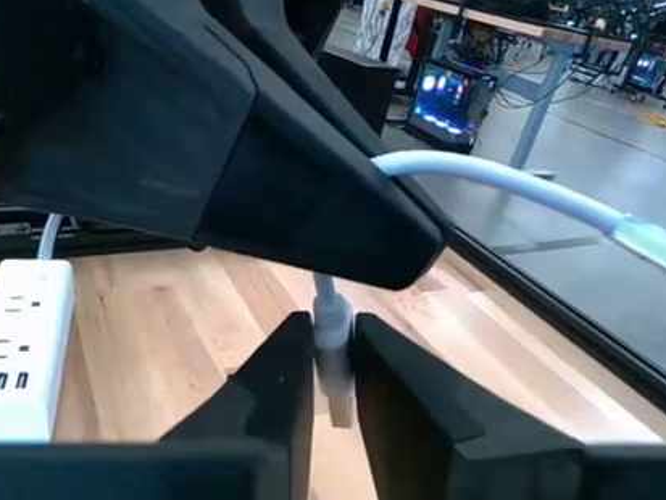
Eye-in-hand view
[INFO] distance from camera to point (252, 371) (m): 0.076
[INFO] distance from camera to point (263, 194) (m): 0.086
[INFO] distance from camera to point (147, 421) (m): 0.308
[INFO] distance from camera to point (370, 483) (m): 0.309
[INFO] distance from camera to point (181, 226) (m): 0.089
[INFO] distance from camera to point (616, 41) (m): 2.950
